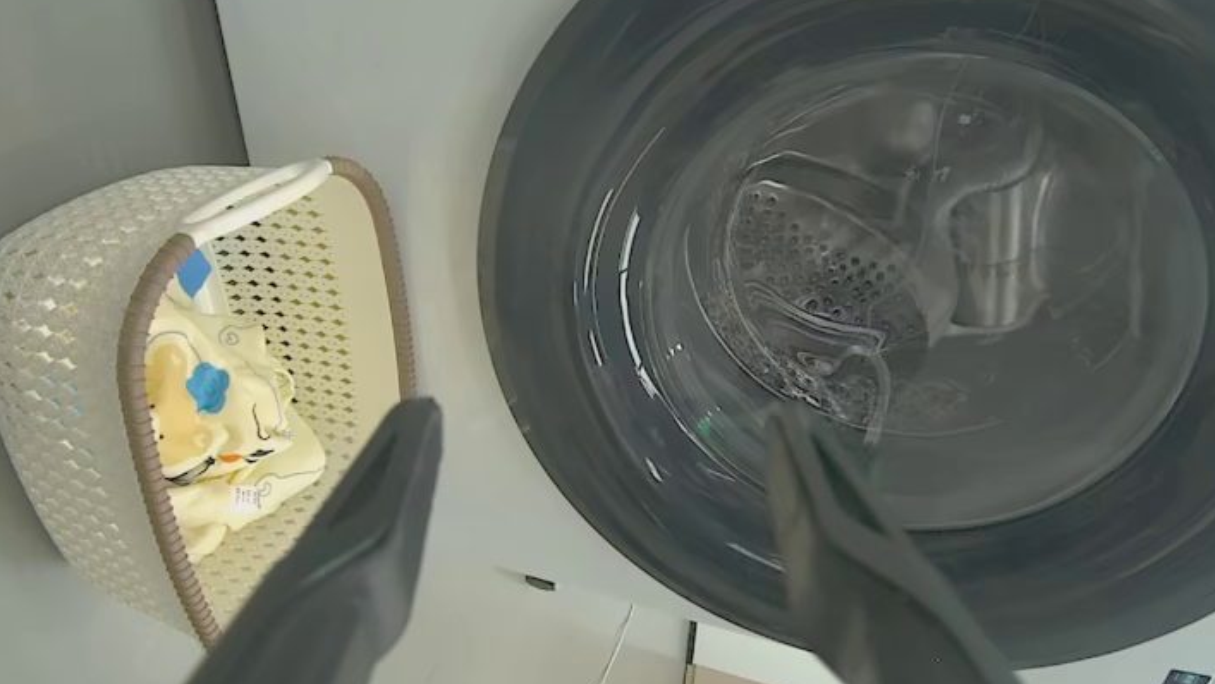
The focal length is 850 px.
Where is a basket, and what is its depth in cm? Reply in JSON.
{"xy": [61, 385], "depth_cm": 36.9}
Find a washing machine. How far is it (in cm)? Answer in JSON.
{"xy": [1007, 81], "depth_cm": 41.3}
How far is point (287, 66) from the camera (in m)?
0.516
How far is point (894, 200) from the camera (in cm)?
48.4
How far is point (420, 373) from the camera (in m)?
0.603
